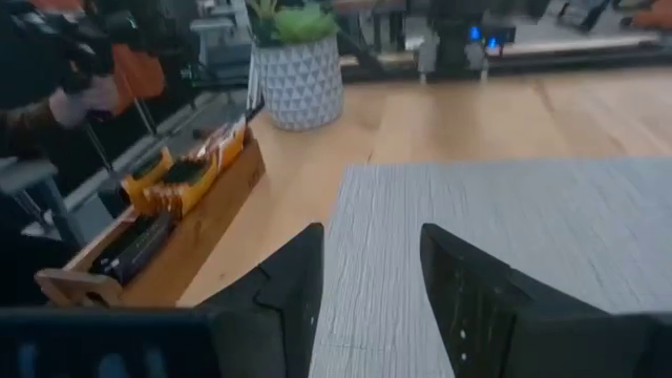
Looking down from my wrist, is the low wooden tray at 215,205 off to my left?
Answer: Yes
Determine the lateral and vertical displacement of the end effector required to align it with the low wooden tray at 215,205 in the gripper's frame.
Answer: Left: 13.1 cm, then down: 7.8 cm
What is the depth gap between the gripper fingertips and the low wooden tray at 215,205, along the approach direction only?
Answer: Approximately 21.5 cm
